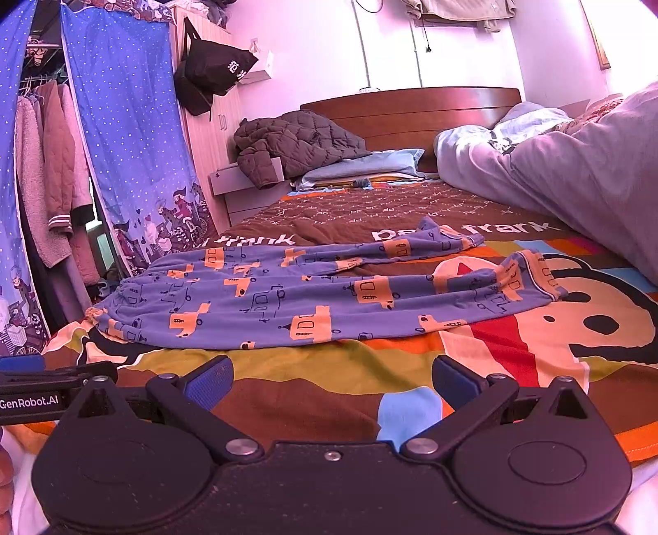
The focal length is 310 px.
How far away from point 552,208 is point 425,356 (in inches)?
20.84

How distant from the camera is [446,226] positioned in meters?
0.62

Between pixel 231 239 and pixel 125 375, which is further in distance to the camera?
pixel 231 239

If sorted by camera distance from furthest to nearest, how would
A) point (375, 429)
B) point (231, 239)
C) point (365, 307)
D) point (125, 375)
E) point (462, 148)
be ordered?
point (462, 148), point (231, 239), point (365, 307), point (125, 375), point (375, 429)

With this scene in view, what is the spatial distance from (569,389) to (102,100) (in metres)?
1.35

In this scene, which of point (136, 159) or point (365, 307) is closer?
point (365, 307)

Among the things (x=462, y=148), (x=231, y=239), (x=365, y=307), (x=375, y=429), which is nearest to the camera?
(x=375, y=429)

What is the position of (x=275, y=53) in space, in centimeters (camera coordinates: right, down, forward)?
(-41.0, -162.7, 169.4)

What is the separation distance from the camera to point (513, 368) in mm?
209

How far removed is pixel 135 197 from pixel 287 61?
59.01 inches

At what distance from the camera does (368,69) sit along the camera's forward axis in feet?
5.45

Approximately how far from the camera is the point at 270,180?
1442 mm

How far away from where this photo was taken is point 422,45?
1512mm

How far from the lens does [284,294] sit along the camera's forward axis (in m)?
0.39

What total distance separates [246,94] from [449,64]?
1427 mm

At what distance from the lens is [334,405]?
188mm

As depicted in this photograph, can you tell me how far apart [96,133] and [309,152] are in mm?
1040

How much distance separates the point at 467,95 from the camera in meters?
1.55

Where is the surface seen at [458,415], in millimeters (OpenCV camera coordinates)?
(30, 31, 64)

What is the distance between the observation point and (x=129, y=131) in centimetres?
89.2

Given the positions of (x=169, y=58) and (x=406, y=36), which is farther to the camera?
(x=406, y=36)

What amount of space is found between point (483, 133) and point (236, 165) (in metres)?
1.29

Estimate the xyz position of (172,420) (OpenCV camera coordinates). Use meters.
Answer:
(-0.039, 0.033, 0.062)
